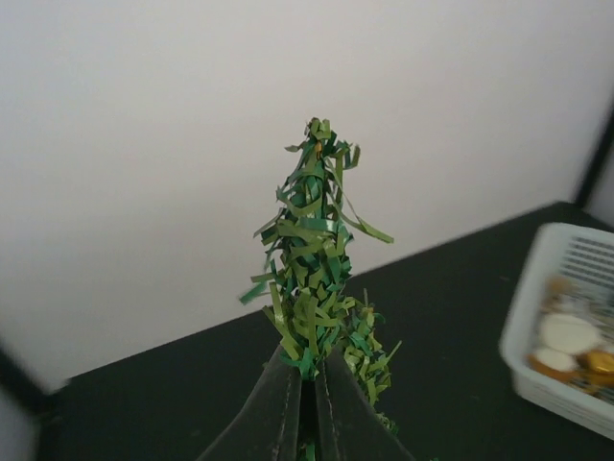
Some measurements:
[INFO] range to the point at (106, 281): 55 cm.
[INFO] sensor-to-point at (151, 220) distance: 53 cm.
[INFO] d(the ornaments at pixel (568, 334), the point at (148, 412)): 65 cm.
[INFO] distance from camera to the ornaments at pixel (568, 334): 57 cm.
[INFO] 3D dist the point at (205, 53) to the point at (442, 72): 35 cm.
